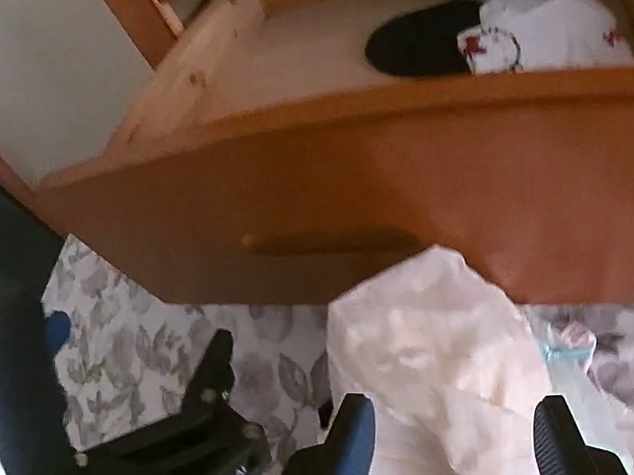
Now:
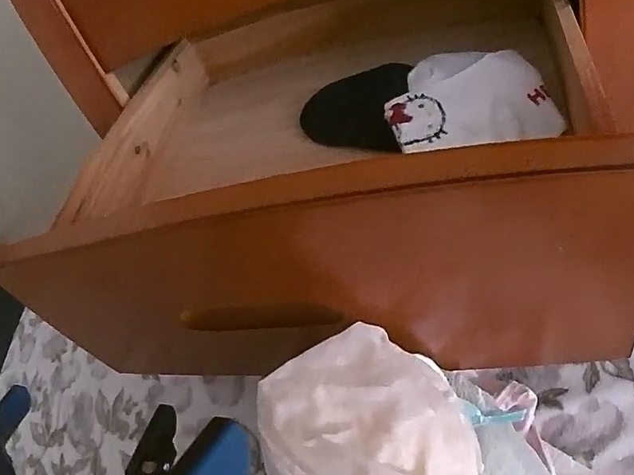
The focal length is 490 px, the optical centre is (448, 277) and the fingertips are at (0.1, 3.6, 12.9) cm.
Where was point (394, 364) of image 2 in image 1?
[472, 290]
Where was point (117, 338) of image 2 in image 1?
[169, 264]
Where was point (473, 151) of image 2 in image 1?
[564, 75]
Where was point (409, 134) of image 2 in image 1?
[484, 65]
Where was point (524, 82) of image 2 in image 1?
[599, 22]
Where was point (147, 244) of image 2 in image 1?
[214, 157]
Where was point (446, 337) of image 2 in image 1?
[517, 269]
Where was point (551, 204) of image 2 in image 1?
out of view
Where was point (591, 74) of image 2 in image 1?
out of view
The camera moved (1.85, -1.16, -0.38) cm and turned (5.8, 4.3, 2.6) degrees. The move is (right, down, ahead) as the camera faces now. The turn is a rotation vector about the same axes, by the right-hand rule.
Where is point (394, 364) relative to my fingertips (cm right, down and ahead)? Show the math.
In image 1: (472, 290)
Lens distortion: small
With the camera's turn undone = (472, 290) rotated by (-5.8, -4.3, -2.6) degrees = (437, 340)
Shift in x = 437 - 394 = 43 px
Pixels from centre = 437 - 448 = -11 px
Depth = (focal length · move right - pixels from centre · move ahead) / shift = (490 · 1.85 - (-11) · (-0.38)) / 43 = (906.5 - 4.18) / 43 = 902.32 / 43 = 21.0 cm
Right of the camera = (x - centre x) · depth / focal length = (394 - 448) · 21.0 / 490 = -2.3 cm
Down from the camera = (y - centre y) · depth / focal length = (364 - 277) · 21.0 / 490 = 3.7 cm
From the fingertips = (right, down, depth) - fingertips = (-2.3, 3.7, 21.0) - (0.1, 3.6, 12.9) = (-2.4, 0.1, 8.1) cm
Would closing now pinch that exact spot? no
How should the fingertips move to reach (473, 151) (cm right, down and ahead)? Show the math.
In image 1: (564, 75)
Lens distortion: too large to triangulate
Depth by eye ≈ 15.9 cm
Right of the camera = (x - centre x) · depth / focal length = (473 - 448) · 15.9 / 490 = 0.8 cm
Down from the camera = (y - centre y) · depth / focal length = (151 - 277) · 15.9 / 490 = -4.1 cm
From the fingertips = (right, down, depth) - fingertips = (0.8, -4.1, 15.9) - (0.1, 3.6, 12.9) = (0.7, -7.7, 3.0) cm
Would closing now pinch that exact spot? no
